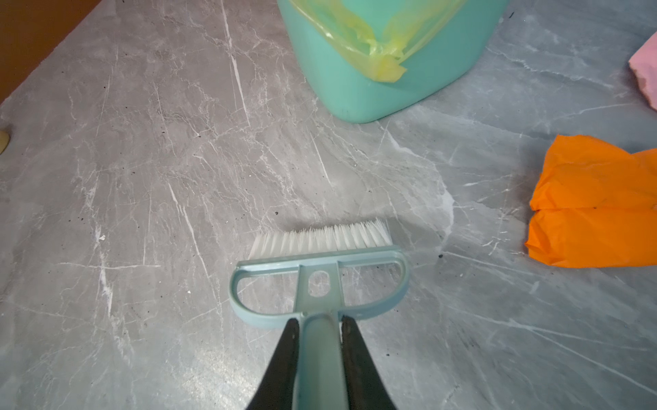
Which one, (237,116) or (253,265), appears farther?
(237,116)

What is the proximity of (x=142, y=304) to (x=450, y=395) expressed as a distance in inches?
10.75

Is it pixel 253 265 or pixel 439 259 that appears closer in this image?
pixel 253 265

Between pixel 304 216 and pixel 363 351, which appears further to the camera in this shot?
pixel 304 216

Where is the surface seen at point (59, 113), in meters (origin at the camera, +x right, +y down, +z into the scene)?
(-0.418, -0.126, 0.369)

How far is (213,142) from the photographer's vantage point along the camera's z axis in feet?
0.930

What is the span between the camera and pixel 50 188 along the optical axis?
1.017 ft

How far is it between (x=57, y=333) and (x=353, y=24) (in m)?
0.375

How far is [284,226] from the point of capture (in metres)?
0.226

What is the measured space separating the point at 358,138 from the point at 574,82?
0.694 ft

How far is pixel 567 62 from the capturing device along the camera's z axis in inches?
9.14

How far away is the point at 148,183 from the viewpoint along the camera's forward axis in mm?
279

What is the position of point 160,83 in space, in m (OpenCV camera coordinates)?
(-0.238, -0.159, 0.345)

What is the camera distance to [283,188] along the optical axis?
241 mm

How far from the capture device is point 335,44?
0.485 ft

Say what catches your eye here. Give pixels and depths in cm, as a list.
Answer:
- hand brush (320, 262): 14.4 cm
- table (142, 178): 28.5 cm

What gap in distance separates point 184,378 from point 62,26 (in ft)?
2.225

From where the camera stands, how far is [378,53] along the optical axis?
147 mm
